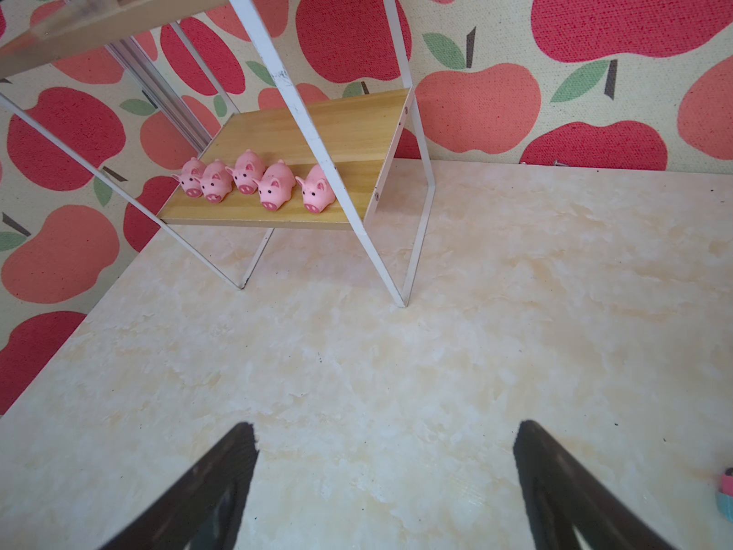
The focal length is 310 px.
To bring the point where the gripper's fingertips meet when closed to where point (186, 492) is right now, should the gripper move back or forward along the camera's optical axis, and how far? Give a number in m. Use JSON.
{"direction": "back", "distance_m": 0.027}

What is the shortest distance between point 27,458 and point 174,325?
253 millimetres

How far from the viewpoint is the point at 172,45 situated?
0.598 m

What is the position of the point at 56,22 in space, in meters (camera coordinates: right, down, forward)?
(-0.235, -0.180, 0.240)

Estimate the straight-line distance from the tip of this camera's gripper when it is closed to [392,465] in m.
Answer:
0.265

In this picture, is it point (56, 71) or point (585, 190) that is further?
point (56, 71)

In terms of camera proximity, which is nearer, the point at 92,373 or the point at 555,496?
the point at 555,496

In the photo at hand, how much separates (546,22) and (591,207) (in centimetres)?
21.4

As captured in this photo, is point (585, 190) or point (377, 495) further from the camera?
point (585, 190)

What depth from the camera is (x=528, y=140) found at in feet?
1.464

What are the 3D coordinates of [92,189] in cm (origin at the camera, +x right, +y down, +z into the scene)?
(-54.9, -16.3, 64.6)

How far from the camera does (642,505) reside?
0.244 meters

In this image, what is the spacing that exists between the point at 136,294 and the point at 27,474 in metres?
0.270

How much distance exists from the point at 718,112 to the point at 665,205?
0.353 feet

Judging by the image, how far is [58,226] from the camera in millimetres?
616

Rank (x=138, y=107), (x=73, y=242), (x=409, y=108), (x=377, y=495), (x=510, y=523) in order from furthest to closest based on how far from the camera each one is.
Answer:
(x=138, y=107)
(x=73, y=242)
(x=409, y=108)
(x=377, y=495)
(x=510, y=523)

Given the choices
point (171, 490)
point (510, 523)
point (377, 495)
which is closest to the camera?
point (171, 490)

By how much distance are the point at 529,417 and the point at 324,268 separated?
0.325 m

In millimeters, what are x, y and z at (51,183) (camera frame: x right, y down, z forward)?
(-576, -160, 595)

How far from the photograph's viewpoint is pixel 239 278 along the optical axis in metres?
0.538

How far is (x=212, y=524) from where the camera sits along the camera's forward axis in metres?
0.082

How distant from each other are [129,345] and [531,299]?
62.5 cm

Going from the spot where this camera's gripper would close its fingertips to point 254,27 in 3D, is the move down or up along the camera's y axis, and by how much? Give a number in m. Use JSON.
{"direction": "up", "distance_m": 0.164}

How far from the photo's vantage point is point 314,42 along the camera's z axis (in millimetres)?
474

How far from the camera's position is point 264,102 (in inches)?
24.36

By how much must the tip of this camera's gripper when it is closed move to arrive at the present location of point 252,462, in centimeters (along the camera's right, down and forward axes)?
(-4.0, 0.8, 0.3)

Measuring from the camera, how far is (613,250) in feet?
1.134
